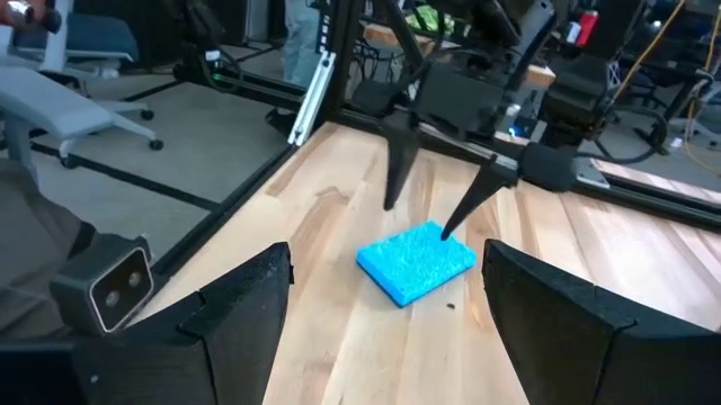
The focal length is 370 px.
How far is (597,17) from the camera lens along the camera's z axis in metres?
0.445

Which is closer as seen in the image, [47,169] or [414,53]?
[414,53]

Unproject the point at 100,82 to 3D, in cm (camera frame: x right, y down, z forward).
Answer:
(-171.9, -80.0, 241.4)

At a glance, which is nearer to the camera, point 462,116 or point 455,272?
point 462,116

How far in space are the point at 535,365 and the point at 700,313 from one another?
435 mm

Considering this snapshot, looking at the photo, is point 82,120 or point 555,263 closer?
point 555,263

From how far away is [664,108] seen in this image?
3564 mm

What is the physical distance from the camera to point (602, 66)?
45.3 cm

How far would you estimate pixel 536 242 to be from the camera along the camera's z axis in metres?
0.425

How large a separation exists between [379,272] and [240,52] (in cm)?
354.2

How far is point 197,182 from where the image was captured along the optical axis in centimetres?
172.9

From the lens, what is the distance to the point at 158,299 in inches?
10.65

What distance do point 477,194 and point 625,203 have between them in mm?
399

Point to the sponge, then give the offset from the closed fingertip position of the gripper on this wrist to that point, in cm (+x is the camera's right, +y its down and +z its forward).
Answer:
(419,264), offset (4.4, 3.7, 22.3)

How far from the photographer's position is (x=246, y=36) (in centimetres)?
356.4

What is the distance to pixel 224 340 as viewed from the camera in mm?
65

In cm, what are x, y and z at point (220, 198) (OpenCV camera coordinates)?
(-63.3, -2.0, 166.5)

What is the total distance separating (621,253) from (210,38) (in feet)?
2.221
